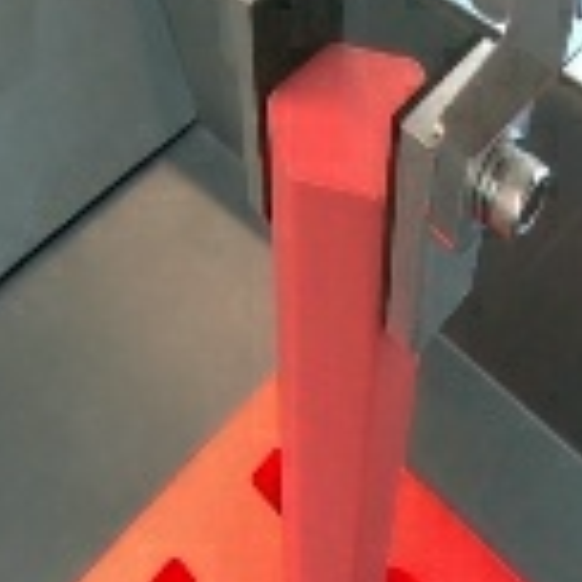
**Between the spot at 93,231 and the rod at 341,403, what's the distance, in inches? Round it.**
approximately 17 in

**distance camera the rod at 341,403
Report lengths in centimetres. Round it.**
approximately 15 cm

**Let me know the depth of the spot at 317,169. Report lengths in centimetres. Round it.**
approximately 13 cm

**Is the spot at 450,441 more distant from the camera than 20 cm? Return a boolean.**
true

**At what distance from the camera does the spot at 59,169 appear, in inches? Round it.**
approximately 22 in

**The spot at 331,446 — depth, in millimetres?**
approximately 164 mm

